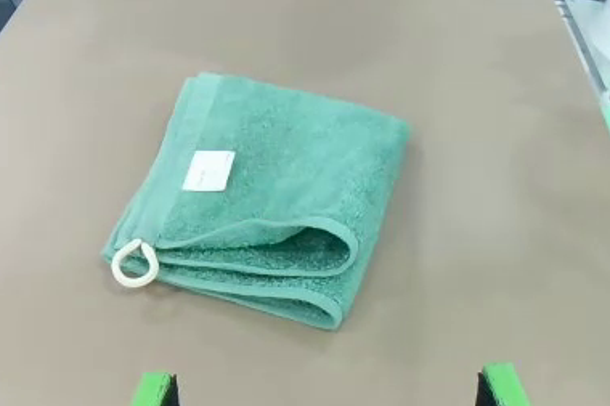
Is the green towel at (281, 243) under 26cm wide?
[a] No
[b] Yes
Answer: [b]
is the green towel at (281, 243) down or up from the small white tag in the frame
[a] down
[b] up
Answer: [a]
